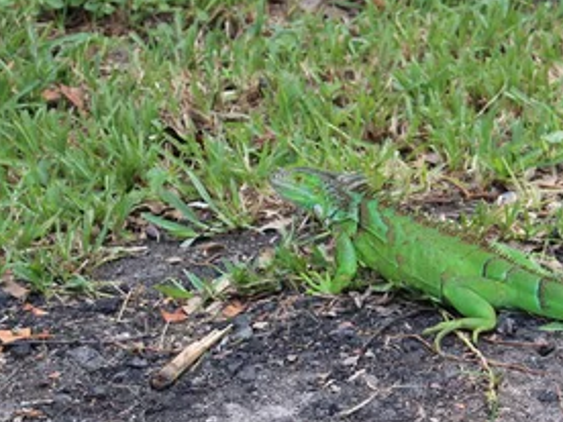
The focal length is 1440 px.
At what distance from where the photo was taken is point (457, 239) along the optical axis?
4159 millimetres

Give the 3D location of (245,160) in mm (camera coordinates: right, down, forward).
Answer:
(-121, -174, 4946)

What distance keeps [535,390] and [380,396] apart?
42cm

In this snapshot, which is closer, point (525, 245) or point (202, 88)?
point (525, 245)

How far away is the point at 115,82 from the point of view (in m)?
5.41

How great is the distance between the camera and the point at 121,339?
168 inches

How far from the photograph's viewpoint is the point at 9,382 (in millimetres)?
4105

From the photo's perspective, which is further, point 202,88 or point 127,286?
point 202,88

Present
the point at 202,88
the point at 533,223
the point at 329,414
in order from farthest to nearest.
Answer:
the point at 202,88 > the point at 533,223 > the point at 329,414

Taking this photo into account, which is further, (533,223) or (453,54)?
(453,54)

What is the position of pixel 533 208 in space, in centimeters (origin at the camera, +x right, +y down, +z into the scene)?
(82, -1, 464)

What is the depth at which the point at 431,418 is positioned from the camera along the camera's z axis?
12.4ft

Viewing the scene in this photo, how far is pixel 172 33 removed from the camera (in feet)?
18.7

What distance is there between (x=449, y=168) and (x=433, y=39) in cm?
77

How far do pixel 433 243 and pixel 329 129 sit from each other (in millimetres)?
1021

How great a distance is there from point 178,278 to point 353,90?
1148 mm

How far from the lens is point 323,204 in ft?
14.3

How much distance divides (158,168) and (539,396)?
1.73m

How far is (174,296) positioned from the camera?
441 cm

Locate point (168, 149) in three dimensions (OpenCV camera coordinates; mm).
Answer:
(-400, -217, 5168)

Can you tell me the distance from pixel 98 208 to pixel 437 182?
113 cm

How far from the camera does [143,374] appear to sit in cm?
409

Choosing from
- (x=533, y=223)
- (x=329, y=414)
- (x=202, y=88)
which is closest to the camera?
(x=329, y=414)
